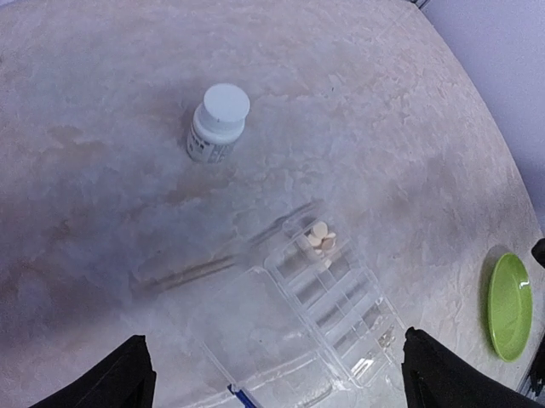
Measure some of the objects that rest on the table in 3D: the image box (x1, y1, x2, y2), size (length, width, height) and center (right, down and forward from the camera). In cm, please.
1. white pill bottle: [186, 83, 250, 163], [3.1, 3.1, 5.9], [-3.9, -4.9, 19.4] cm

